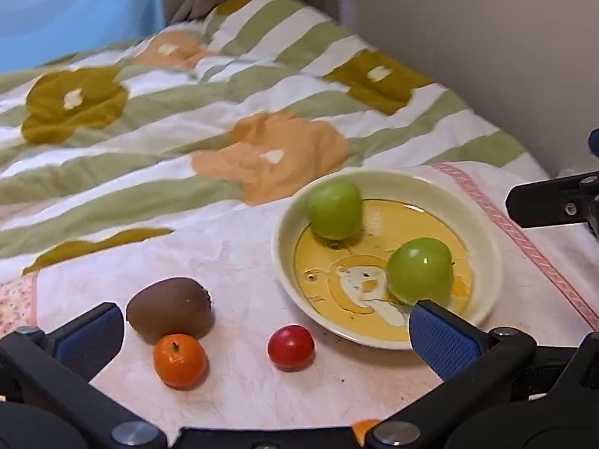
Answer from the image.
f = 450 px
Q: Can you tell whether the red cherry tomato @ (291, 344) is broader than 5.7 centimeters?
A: no
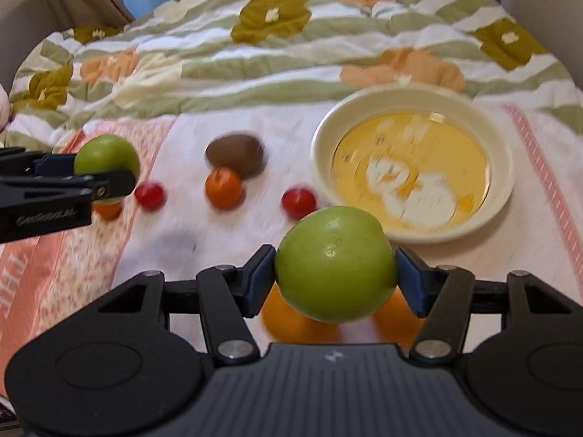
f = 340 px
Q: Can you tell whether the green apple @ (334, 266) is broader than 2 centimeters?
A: yes
